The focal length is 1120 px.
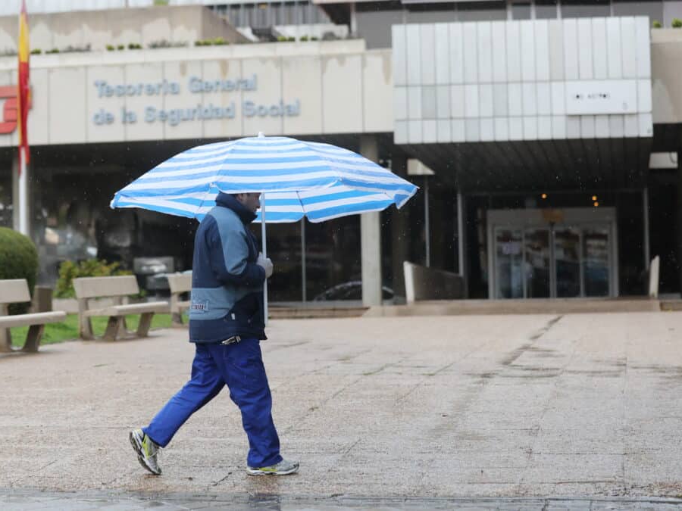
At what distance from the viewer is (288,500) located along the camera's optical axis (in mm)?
5436

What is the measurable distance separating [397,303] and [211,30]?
34.0ft

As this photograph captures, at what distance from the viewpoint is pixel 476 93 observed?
27438 mm

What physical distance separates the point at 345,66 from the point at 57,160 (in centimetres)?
1052

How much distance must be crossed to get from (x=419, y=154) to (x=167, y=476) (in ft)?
78.8

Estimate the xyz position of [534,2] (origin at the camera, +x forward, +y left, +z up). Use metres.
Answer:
(37.80, -6.47, 8.46)

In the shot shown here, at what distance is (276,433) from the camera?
603 cm

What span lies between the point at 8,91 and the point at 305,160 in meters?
25.5

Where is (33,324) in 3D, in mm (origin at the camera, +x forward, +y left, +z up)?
(13350, 3675, -825)

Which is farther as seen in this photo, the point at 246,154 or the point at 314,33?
the point at 314,33

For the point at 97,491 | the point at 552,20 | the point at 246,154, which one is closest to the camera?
the point at 97,491

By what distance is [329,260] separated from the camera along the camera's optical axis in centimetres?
3485

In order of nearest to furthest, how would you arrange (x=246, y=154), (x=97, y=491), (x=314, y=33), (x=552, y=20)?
(x=97, y=491) → (x=246, y=154) → (x=552, y=20) → (x=314, y=33)

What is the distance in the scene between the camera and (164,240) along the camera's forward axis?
3479 centimetres

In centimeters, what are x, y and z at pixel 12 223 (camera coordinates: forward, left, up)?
(3511, 1034, 100)

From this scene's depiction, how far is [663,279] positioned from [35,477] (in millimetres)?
32399

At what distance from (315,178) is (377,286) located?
77.6 ft

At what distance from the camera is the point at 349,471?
6113 mm

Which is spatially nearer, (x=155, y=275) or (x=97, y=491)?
(x=97, y=491)

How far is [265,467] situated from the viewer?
5.95 metres

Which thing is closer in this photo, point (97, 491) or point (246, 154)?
point (97, 491)

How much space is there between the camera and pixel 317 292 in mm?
34744

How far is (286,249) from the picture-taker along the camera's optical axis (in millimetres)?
35090
